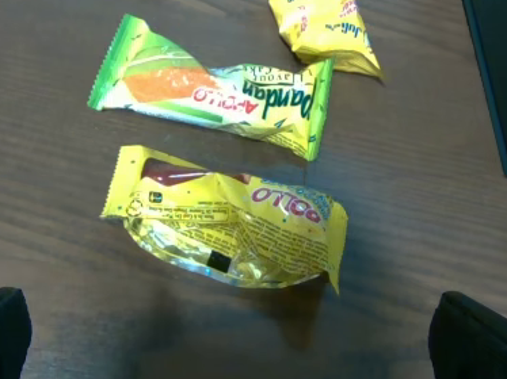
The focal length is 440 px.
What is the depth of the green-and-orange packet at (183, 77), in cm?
23.3
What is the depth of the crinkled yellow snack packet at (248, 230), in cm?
18.8
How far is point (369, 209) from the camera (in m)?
0.223
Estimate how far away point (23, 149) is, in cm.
22.1
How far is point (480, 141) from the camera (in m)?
0.254
